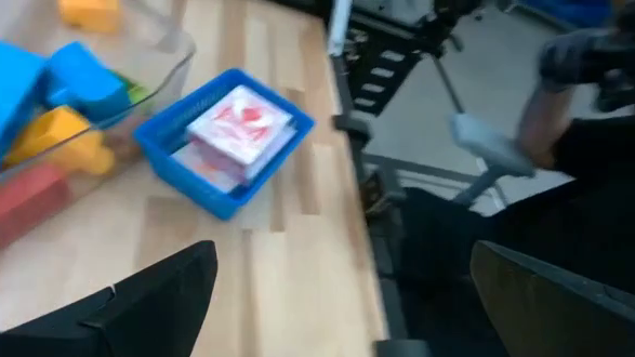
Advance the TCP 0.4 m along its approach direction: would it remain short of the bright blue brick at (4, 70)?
no
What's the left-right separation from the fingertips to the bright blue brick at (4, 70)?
left: 258 mm
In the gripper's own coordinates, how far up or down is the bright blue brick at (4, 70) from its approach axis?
up: 57 mm
